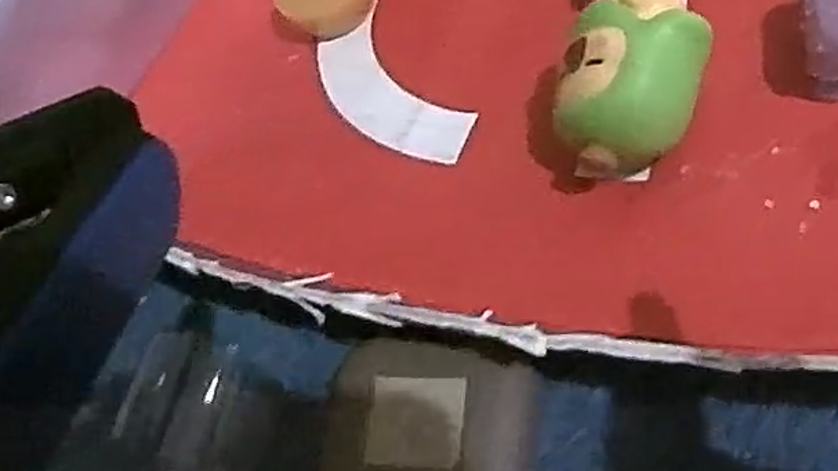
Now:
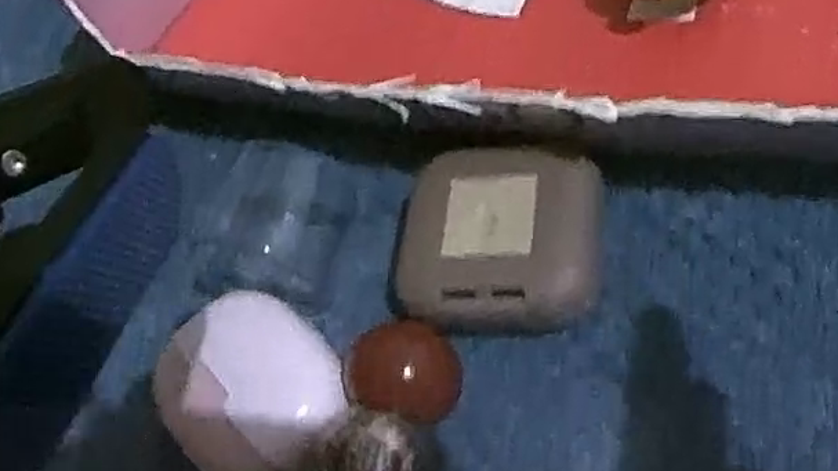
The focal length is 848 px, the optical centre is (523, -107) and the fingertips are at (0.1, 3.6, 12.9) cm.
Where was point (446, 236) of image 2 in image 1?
[369, 443]
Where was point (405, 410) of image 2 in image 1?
out of view
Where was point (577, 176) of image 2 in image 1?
[510, 382]
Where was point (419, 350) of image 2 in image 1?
out of view
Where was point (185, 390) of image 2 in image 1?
out of view
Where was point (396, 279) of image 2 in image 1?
out of view
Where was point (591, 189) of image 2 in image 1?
[525, 396]
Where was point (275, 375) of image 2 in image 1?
out of view
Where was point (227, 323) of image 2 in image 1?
out of view
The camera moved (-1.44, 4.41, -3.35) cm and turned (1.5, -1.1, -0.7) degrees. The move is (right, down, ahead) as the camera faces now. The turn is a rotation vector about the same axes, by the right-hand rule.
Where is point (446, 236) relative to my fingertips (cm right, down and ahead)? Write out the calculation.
Match in image 1: (369, 443)
Lens distortion: too large to triangulate
Estimated depth ≈ 18.7 cm
Right of the camera ≈ -1.8 cm
Down from the camera ≈ 8.0 cm
From the fingertips = (right, down, depth) - fingertips = (-1.8, 8.0, 18.7) - (0.1, 3.6, 12.9) = (-1.9, 4.4, 5.8) cm
If I closed now, would that point be between the fingertips? no
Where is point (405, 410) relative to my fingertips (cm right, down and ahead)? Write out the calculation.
Match in image 1: out of view, so can't triangulate
Estimated depth ≈ 15.3 cm
Right of the camera ≈ -2.5 cm
Down from the camera ≈ 10.9 cm
From the fingertips = (right, down, depth) - fingertips = (-2.5, 10.9, 15.3) - (0.1, 3.6, 12.9) = (-2.6, 7.3, 2.4) cm
If I closed now, would that point be between the fingertips? no
